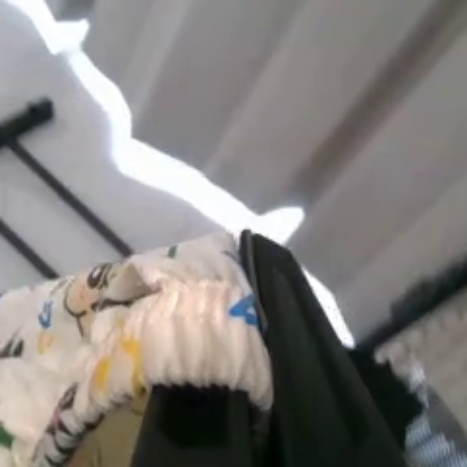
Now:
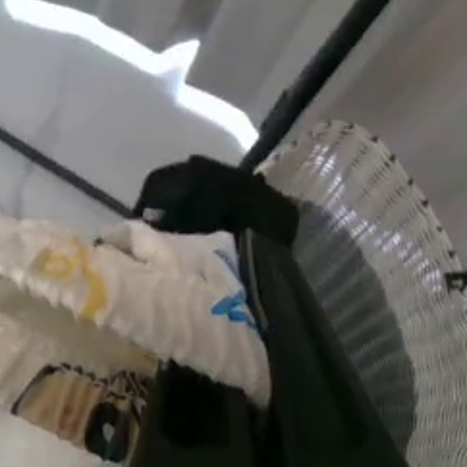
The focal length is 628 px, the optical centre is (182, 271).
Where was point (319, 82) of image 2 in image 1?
[466, 282]
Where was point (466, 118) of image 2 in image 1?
out of view
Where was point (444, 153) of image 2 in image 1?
out of view
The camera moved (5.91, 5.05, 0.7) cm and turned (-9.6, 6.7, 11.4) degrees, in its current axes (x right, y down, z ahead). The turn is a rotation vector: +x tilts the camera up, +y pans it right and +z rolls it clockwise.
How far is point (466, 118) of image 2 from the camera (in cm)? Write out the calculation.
Same point in image 1: out of view, so can't triangulate
Estimated depth ≈ 98.1 cm
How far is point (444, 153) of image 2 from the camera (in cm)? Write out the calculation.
Same point in image 1: out of view, so can't triangulate
Estimated depth ≈ 104.4 cm
